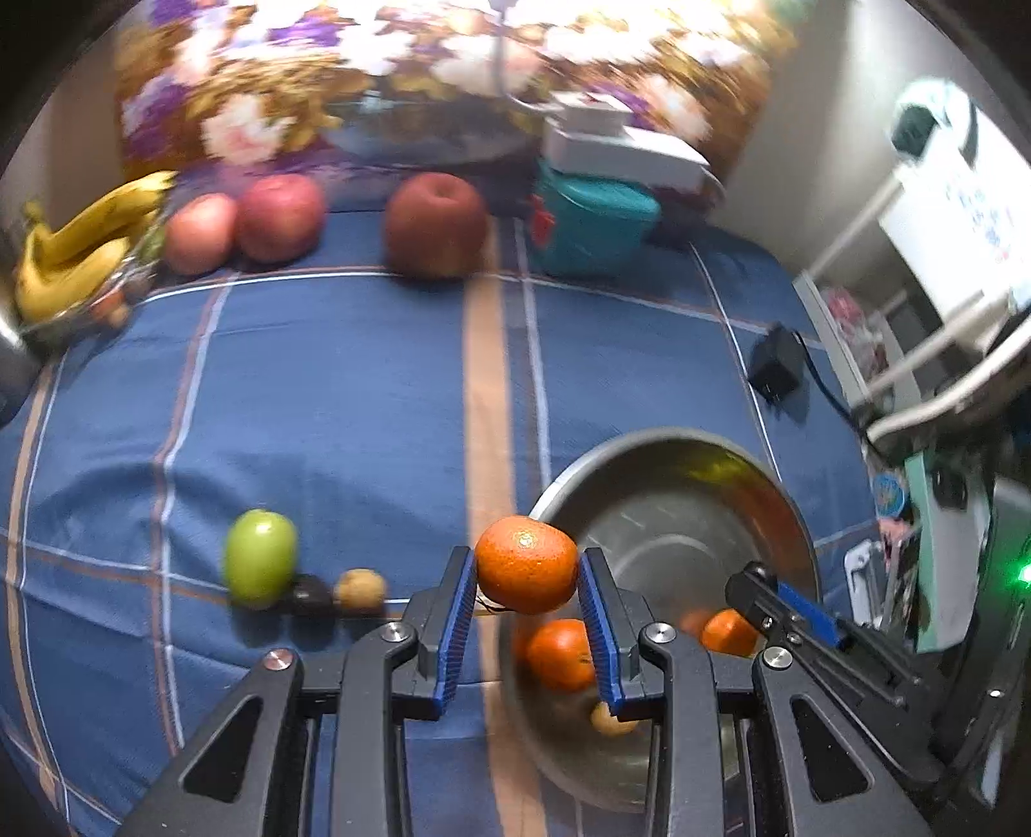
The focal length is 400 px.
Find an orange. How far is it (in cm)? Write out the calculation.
Pixel: (524, 559)
Edge pixels: (510, 608), (541, 523)
Span in pixels = √((541 − 510)² + (608 − 523)²) = 90 px
Actual span ≈ 2.9 cm
Distance from the camera = focal length × actual span ÷ span in pixels = 400 × 2.9 ÷ 90 = 12.9 cm
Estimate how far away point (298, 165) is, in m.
0.23
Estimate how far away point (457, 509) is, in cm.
21.2
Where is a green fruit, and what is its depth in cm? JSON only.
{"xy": [259, 562], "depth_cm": 15.2}
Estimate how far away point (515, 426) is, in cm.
23.6
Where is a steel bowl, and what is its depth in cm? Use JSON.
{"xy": [678, 507], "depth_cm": 24.9}
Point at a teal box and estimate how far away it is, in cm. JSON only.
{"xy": [588, 225], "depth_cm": 24.8}
